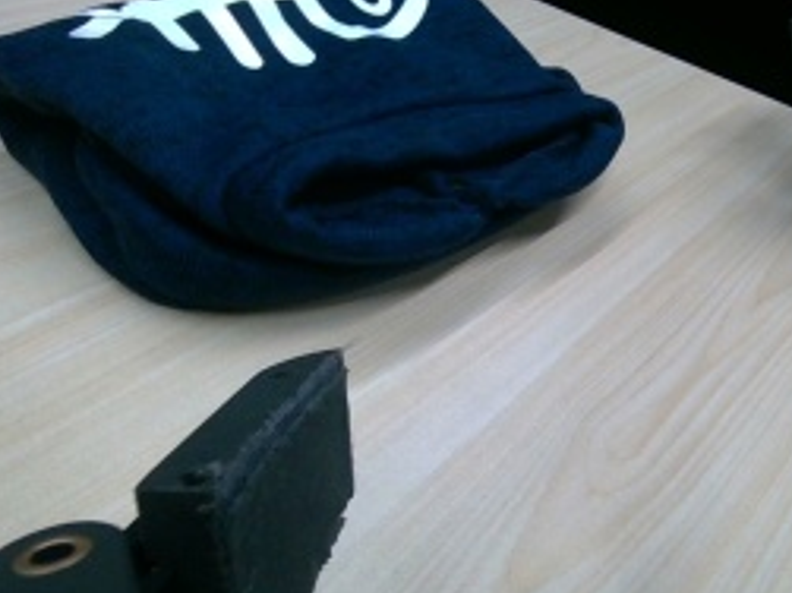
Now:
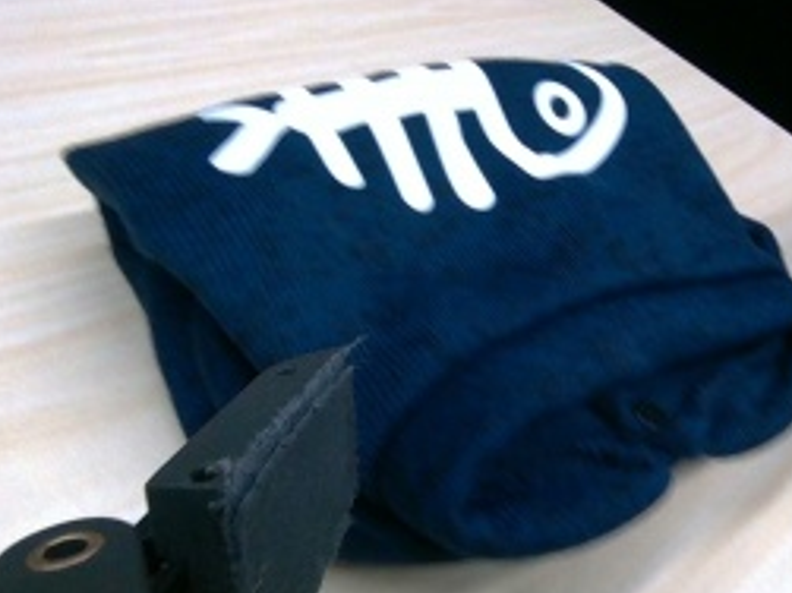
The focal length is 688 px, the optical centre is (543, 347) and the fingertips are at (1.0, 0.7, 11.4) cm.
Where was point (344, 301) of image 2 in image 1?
[189, 112]
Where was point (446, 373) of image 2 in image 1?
[275, 146]
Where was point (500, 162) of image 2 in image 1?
[317, 33]
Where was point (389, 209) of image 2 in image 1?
[226, 68]
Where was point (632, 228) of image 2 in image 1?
[432, 62]
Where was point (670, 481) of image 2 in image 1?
[491, 236]
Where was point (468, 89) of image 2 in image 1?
out of view
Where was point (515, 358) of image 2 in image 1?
[333, 135]
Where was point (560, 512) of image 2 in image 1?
[378, 226]
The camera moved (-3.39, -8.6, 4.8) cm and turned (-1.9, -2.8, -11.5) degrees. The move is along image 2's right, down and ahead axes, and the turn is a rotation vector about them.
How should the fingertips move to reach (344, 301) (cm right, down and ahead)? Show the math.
Same point in image 1: (189, 112)
Lens distortion: small
Corrected for the turn = (189, 112) rotated by (1.9, 2.8, 11.5) degrees = (281, 29)
Disparity in y = 29 − 301 = -272 px
Pixels from centre = 29 − 347 = -318 px
Depth = (focal length × move down − pixels from centre × move ahead) / disparity = (688 × (-8.6) − (-318) × 4.8) / (-272) = (-5916.8 − (-1526.4)) / (-272) = -4390.4 / (-272) = 16.1 cm
Right of the camera = (x − centre x) × depth / focal length = (344 − 543) × 16.1 / 688 = -4.7 cm
Down from the camera = (y − centre y) × depth / focal length = (301 − 347) × 16.1 / 688 = -1.1 cm
From the fingertips = (right, down, depth) − fingertips = (-4.7, -1.1, 16.1) − (1.0, 0.7, 11.4) = (-5.7, -1.8, 4.7) cm
Would closing now pinch that exact spot? no
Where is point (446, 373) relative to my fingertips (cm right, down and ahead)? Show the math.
Same point in image 1: (275, 146)
Lens distortion: small
Corrected for the turn = (275, 146) rotated by (1.9, 2.8, 11.5) degrees = (357, 79)
Disparity in y = 79 − 373 = -294 px
Pixels from centre = 79 − 347 = -268 px
Depth = (focal length × move down − pixels from centre × move ahead) / disparity = (688 × (-8.6) − (-268) × 4.8) / (-294) = (-5916.8 − (-1286.4)) / (-294) = -4630.4 / (-294) = 15.7 cm
Right of the camera = (x − centre x) × depth / focal length = (446 − 543) × 15.7 / 688 = -2.2 cm
Down from the camera = (y − centre y) × depth / focal length = (373 − 347) × 15.7 / 688 = 0.6 cm
From the fingertips = (right, down, depth) − fingertips = (-2.2, 0.6, 15.7) − (1.0, 0.7, 11.4) = (-3.2, -0.1, 4.3) cm
Would closing now pinch that exact spot? no
